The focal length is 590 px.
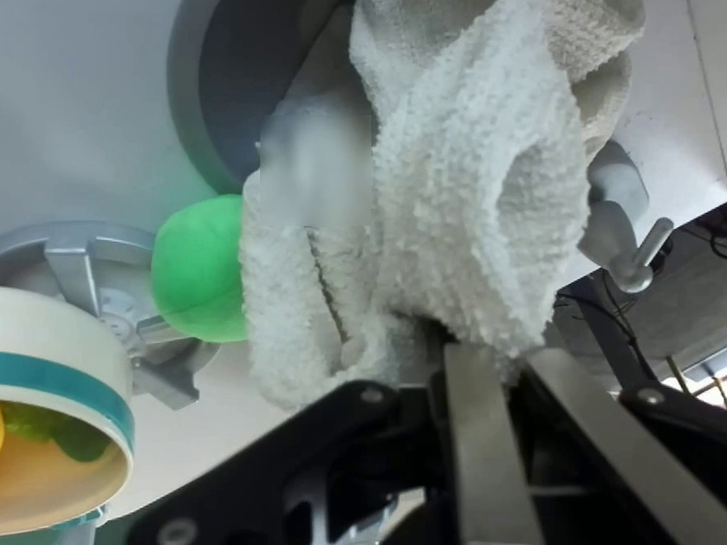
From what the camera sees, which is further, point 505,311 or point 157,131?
point 157,131

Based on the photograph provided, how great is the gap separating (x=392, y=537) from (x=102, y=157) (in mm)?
197

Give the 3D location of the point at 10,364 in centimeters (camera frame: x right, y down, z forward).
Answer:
(-12.5, 3.2, 21.0)

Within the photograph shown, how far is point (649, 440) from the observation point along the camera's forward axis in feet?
0.324

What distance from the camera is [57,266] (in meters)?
0.249

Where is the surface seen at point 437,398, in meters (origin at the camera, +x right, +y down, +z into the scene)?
(0.015, 0.025, 0.119)

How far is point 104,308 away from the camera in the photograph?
0.278 meters

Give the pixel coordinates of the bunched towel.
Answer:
(472, 181)

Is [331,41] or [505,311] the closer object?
[505,311]

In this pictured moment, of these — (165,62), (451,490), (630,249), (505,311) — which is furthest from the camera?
(630,249)

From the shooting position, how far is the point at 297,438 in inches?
4.07

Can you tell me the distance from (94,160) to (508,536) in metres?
0.214

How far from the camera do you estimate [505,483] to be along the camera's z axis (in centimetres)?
8.7

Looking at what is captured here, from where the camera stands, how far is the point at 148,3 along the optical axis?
0.637 ft

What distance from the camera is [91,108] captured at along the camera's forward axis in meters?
0.215

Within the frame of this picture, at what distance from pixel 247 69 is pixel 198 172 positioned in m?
0.050

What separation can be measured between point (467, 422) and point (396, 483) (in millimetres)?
28

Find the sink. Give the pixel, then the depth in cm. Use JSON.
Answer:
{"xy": [190, 100], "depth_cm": 23.2}

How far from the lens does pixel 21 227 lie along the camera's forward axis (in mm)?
246
